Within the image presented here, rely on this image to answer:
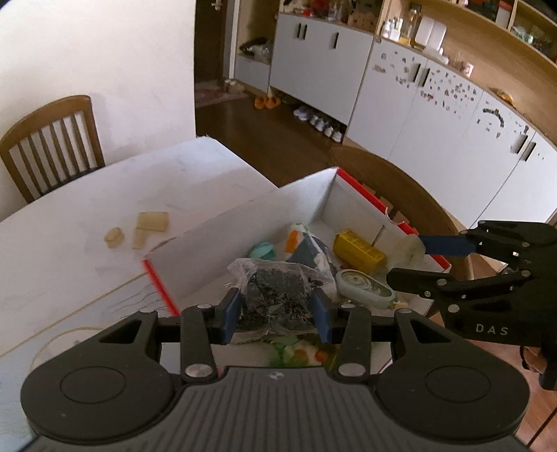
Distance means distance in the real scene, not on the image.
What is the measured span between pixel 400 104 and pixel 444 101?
0.326 m

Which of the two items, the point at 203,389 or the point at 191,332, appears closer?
the point at 203,389

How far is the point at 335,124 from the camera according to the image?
6.781ft

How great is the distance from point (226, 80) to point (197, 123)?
0.878m

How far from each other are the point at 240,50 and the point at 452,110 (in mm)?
2290

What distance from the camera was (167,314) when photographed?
0.297m

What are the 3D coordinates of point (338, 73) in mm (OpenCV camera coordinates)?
(486, -1227, 1707)

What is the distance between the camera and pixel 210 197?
1.427 ft

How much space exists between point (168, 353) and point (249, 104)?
2.555 m

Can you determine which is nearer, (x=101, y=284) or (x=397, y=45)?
(x=101, y=284)

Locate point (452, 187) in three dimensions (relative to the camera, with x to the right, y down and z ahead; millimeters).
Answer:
(1198, -304, 1449)

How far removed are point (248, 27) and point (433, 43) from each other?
1965 mm

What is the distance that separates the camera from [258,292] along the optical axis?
0.480 ft

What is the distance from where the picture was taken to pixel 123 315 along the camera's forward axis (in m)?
0.284

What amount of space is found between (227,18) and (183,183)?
276.3 centimetres

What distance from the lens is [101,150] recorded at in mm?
982

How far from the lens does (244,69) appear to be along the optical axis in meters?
2.446

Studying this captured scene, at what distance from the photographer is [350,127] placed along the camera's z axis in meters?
1.888

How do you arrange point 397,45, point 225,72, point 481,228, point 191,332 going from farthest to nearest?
point 225,72 > point 397,45 > point 481,228 > point 191,332

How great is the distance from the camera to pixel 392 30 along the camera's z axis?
1.259 m

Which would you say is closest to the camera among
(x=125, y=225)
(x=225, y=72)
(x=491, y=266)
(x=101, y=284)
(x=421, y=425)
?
(x=421, y=425)

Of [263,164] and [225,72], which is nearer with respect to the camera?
[263,164]

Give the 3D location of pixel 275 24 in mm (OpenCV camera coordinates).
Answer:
(-2, -2231, 2146)
